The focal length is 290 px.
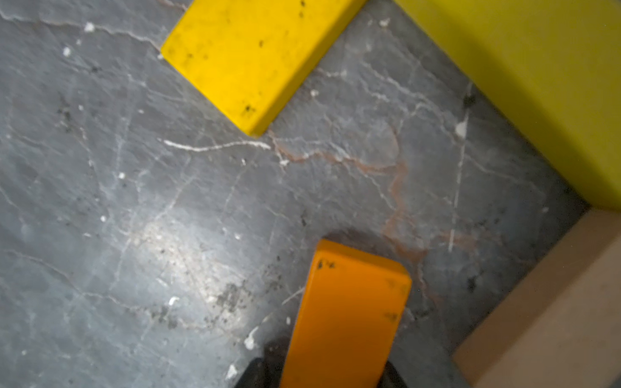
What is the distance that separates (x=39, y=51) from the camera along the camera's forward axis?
0.090m

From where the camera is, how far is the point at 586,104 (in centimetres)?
7.0

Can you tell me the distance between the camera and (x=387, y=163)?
0.087 m

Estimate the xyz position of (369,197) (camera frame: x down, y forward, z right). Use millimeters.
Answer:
(1, 88, 18)

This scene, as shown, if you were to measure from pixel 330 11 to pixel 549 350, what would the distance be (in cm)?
10.4

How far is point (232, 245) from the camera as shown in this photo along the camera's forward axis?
92 mm

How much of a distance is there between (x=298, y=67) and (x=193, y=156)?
0.137 feet

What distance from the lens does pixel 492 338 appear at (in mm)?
82

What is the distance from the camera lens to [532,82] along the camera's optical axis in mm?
71

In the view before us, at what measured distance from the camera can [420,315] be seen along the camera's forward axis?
0.298ft

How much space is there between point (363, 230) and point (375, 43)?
0.052 m

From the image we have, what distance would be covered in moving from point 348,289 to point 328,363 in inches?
0.83

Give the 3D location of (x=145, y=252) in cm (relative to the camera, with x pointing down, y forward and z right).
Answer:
(1.8, 9.4, -5.3)

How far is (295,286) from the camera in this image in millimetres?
92

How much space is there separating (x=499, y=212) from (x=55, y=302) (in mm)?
147

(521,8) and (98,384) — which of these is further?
(98,384)

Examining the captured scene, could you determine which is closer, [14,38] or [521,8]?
[521,8]

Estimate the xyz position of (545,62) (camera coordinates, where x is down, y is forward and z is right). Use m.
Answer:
(-0.031, 0.070, 0.059)

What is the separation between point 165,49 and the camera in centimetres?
7.4

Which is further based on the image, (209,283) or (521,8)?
(209,283)

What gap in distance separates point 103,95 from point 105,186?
0.026 meters
